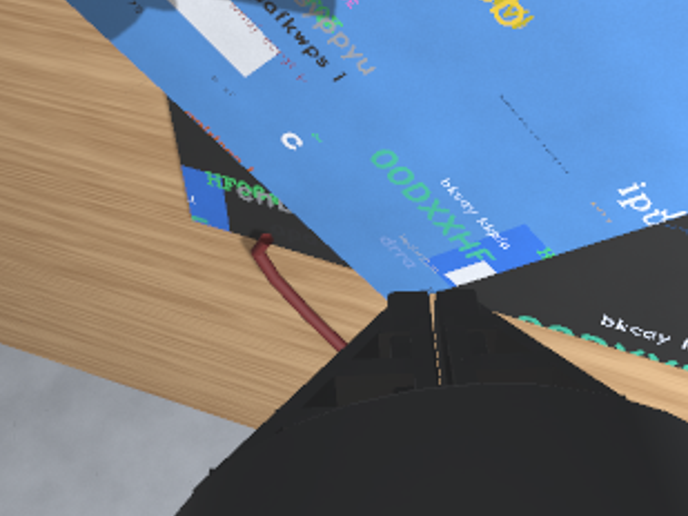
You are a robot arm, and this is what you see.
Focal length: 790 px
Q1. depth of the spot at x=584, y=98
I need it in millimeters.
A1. 190

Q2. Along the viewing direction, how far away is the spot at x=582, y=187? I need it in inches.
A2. 8.4

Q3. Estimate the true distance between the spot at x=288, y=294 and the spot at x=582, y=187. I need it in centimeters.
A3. 17.6

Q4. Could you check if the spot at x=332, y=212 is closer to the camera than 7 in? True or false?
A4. False.

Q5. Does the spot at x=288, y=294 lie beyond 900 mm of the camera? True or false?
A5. False.

